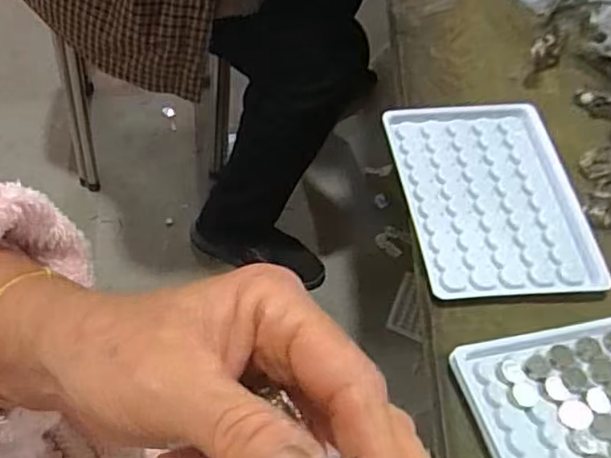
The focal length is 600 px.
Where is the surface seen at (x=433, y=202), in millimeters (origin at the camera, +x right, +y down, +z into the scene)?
(69, -13, 370)

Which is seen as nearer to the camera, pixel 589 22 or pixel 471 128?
pixel 471 128

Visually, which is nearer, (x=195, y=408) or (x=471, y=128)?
(x=195, y=408)

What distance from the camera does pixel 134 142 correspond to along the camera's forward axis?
1361mm

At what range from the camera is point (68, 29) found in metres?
0.78

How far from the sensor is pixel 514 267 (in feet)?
1.16

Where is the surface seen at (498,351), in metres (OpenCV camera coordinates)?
(0.090, 0.061, 0.314)

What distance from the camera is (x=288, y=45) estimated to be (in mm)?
1021

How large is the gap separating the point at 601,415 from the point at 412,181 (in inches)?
6.10

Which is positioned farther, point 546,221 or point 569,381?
point 546,221

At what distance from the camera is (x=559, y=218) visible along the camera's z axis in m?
0.38

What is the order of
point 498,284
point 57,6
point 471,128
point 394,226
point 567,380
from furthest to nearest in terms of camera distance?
point 394,226, point 57,6, point 471,128, point 498,284, point 567,380

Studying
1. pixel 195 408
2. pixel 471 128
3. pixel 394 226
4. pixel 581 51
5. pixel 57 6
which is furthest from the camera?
pixel 394 226

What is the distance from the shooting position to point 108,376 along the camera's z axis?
0.17 metres

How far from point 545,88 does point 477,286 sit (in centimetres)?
16.9

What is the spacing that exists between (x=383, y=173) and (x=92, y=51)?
68.3 cm

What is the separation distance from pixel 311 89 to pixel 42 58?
2.160ft

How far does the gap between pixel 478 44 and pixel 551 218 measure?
0.477ft

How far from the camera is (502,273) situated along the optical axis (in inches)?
13.82

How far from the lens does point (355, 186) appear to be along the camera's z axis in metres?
1.31

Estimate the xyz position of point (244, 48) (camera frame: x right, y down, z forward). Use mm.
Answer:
(-106, -283, 991)

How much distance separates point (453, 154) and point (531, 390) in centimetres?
15.0

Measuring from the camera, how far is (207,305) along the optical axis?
18.2cm
